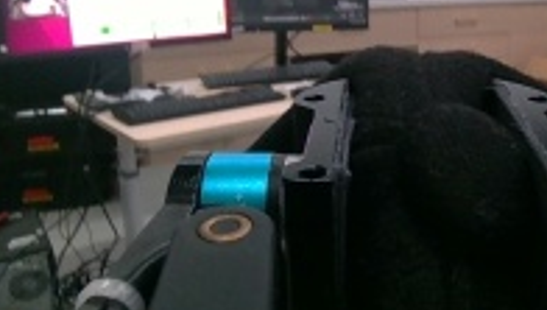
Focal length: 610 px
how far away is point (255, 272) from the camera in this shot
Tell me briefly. Maybe 7cm.
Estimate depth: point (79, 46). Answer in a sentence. That's 161cm.
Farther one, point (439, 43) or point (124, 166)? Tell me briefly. Point (439, 43).
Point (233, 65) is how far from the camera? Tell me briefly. Estimated at 226cm.
